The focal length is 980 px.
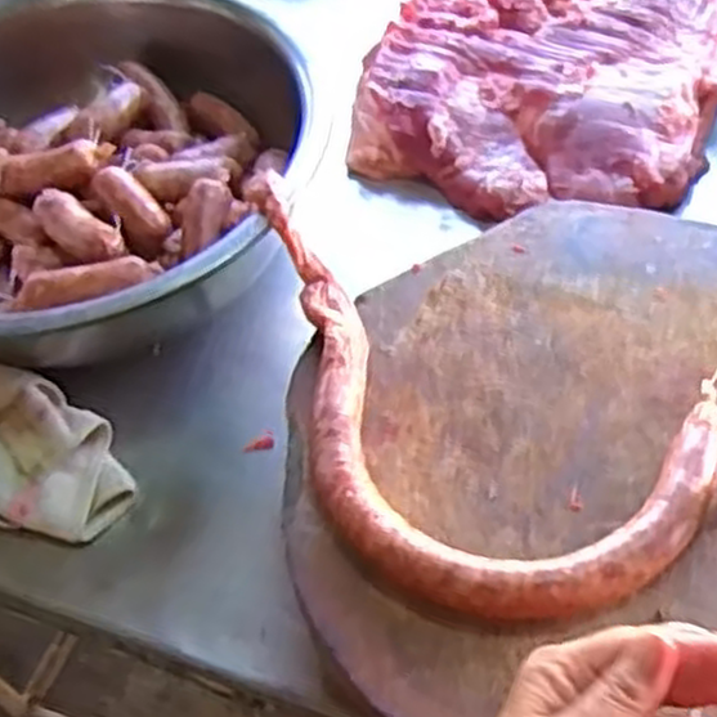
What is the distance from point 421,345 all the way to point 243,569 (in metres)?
0.18

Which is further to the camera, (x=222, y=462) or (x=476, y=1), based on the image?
(x=476, y=1)

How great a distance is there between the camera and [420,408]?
1.860ft

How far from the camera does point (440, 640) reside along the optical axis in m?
0.48

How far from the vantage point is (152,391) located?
0.73 m

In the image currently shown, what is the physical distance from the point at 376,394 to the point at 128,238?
0.22m

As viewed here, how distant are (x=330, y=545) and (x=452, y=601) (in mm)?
76

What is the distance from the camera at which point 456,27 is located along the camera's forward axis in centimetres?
85.2

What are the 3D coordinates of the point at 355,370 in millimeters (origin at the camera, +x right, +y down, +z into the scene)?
(0, 7, 564)

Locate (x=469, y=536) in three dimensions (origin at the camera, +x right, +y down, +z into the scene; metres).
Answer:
(0.059, 0.093, 0.510)

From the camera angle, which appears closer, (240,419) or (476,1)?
(240,419)

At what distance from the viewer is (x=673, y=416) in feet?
1.78

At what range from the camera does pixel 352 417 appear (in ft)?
1.78

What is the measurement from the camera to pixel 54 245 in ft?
2.31

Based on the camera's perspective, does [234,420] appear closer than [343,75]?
Yes

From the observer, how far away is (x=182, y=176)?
72.4cm

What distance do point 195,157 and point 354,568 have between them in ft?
1.25

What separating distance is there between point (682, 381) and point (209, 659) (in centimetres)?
32.1

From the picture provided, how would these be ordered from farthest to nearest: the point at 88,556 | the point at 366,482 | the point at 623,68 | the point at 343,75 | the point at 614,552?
the point at 343,75
the point at 623,68
the point at 88,556
the point at 366,482
the point at 614,552

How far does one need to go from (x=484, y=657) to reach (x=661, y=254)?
28.9 cm

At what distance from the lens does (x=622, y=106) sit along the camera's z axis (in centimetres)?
77.5

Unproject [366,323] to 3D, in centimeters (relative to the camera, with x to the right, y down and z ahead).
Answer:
(0.6, -2.1, 60.6)

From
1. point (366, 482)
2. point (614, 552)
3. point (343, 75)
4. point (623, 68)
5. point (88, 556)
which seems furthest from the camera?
point (343, 75)
